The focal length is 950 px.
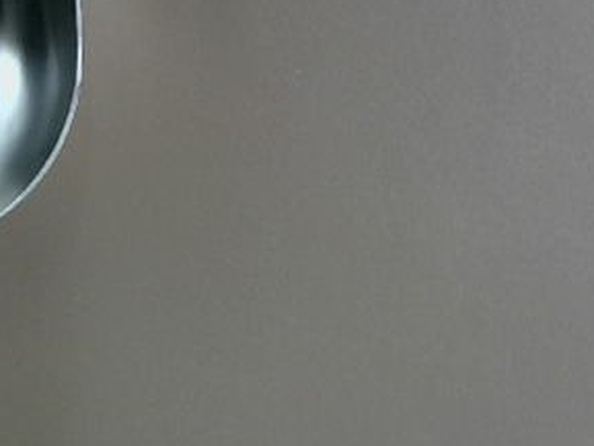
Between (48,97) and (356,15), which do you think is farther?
(356,15)

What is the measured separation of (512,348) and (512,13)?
0.105m

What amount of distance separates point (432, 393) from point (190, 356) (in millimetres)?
77

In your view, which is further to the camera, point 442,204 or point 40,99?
point 442,204

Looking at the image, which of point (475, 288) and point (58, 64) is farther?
point (475, 288)

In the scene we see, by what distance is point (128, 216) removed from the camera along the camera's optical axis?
0.943ft

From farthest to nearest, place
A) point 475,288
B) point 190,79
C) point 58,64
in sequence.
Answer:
point 475,288, point 190,79, point 58,64

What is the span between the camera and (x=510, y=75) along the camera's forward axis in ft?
0.946

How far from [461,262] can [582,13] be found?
3.35 inches

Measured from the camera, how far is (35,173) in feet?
0.795

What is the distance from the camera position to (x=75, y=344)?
29.4cm

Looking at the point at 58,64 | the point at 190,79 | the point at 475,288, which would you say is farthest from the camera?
the point at 475,288

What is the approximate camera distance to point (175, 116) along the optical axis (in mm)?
283

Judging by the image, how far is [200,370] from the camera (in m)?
0.299

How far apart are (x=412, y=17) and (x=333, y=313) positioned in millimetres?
94

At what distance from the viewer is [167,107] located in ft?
0.925

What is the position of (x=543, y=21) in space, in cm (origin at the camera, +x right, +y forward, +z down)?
(7.5, 28.6, -6.1)

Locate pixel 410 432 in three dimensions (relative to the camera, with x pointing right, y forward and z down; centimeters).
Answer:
(3.6, 30.8, 6.6)

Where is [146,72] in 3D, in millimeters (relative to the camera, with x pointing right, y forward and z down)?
(-45, 279, -45)

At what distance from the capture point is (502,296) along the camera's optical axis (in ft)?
0.991

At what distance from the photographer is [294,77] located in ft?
0.929

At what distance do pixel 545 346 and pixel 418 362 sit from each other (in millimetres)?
41

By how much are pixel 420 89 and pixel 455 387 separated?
3.74 inches
